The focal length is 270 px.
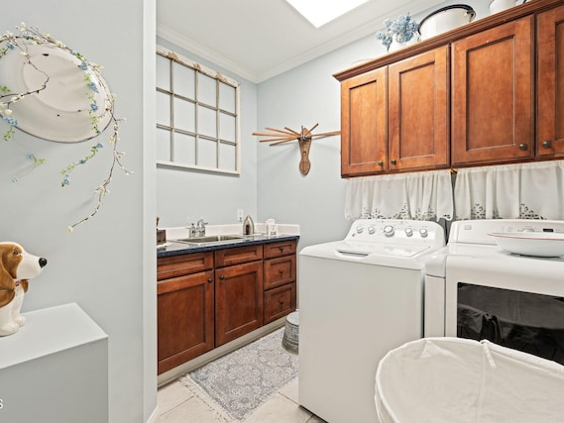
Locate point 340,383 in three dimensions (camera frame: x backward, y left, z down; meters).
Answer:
(-1.40, -0.31, 0.90)

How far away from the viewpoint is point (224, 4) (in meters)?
2.16

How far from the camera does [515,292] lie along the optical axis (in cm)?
97

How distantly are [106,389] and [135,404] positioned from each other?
63 centimetres

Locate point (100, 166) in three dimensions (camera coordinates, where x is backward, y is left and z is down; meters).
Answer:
(-1.18, 0.78, -0.19)

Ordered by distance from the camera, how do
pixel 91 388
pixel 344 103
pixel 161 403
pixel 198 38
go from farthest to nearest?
pixel 198 38
pixel 344 103
pixel 161 403
pixel 91 388

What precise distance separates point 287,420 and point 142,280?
1121 mm

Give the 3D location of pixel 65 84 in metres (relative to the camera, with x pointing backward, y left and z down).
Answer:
(-0.96, 0.76, -0.45)

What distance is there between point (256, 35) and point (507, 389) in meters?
2.94

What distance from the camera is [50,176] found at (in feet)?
3.45

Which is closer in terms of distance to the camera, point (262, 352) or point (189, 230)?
point (262, 352)

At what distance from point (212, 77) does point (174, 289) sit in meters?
2.21

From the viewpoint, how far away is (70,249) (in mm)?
1099

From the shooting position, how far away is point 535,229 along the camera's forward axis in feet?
4.52

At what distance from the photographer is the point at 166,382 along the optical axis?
6.05ft

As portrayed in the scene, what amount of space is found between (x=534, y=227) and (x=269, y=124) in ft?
8.52

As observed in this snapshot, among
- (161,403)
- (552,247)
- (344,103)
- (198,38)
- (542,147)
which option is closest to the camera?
(552,247)

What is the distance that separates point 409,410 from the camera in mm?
747

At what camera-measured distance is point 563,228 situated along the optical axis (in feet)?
4.29

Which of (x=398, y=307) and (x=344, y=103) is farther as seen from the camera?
(x=344, y=103)

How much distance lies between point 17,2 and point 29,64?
0.29m

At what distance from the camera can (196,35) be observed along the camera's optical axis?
8.33 feet
